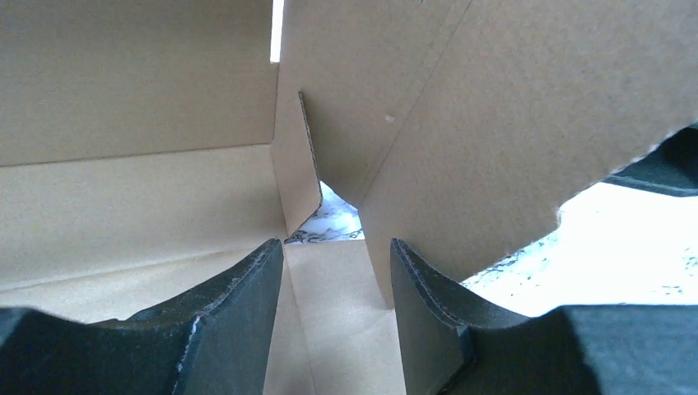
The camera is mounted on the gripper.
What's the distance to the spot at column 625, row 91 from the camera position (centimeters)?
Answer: roughly 6.5 centimeters
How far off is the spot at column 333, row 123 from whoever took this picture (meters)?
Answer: roughly 0.164 meters
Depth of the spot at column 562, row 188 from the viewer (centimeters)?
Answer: roughly 8.0 centimeters
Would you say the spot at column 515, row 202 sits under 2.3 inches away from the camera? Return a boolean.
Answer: false
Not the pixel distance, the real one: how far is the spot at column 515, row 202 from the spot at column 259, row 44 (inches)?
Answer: roughly 4.7 inches
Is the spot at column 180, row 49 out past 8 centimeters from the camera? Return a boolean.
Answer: true
